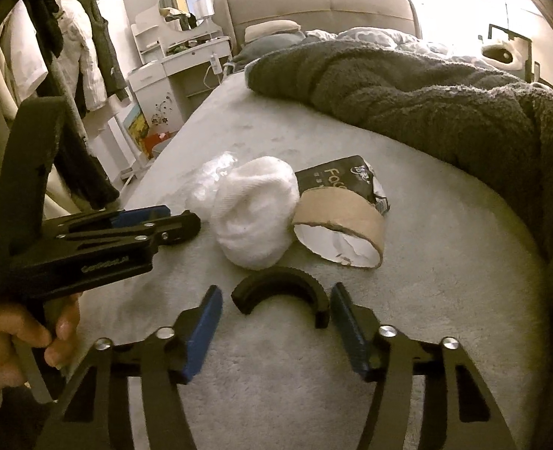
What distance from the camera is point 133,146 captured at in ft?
4.012

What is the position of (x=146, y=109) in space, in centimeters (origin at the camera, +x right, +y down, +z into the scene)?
(-95.9, -85.5, 134.2)

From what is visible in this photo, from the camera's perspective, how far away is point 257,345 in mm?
107

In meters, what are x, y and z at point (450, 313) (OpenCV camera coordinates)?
(0.099, 0.050, 0.094)

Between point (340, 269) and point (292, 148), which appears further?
point (292, 148)

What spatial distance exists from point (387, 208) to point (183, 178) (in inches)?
8.46

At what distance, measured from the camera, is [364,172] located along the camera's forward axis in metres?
0.161

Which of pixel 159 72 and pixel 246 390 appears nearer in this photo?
pixel 246 390

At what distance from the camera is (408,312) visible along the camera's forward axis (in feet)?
0.337

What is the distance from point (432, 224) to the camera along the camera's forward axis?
13.7cm

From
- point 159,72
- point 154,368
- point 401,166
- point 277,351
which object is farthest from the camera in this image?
point 159,72

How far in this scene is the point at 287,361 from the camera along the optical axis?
0.099 m

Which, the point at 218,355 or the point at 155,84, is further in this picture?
the point at 155,84

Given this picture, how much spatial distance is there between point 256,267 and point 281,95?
355 millimetres

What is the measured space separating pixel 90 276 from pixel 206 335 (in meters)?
0.063

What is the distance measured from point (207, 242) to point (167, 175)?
154mm

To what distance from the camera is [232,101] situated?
18.18 inches

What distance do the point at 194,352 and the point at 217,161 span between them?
0.492 ft

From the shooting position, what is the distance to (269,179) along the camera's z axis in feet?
0.376

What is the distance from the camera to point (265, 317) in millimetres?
118

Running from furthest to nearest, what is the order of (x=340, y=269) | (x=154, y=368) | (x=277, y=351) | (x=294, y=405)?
(x=340, y=269) > (x=277, y=351) > (x=294, y=405) > (x=154, y=368)

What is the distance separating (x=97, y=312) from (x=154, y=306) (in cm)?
6.8

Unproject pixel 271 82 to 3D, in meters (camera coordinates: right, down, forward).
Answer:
(-0.009, -0.259, 0.357)
